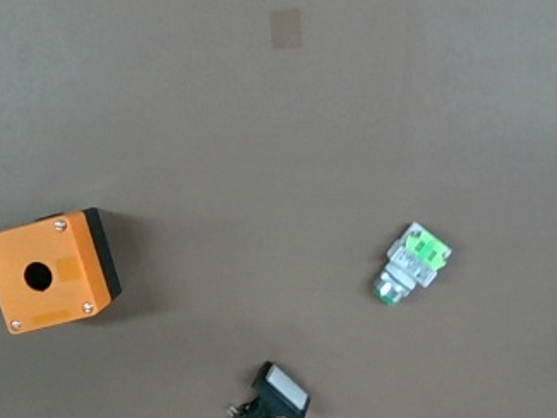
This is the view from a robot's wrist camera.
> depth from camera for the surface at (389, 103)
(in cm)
The surface at (389, 103) sits about 52.4 centimetres away.
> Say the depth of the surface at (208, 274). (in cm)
Around 55.1 centimetres.
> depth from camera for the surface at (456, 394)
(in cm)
It's about 55.0 centimetres away.
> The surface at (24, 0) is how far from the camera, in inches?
Around 21.0 inches.
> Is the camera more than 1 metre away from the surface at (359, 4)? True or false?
false
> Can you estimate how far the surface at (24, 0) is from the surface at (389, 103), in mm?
approx 295 millimetres
